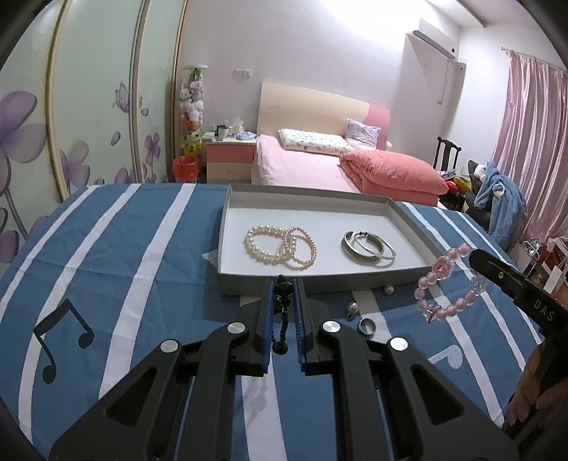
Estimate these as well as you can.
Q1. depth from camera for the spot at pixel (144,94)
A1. Approx. 1.10 metres.

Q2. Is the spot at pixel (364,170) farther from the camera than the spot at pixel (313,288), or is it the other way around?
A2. The spot at pixel (364,170).

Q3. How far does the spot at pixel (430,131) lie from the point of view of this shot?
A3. Approx. 2.28 metres.

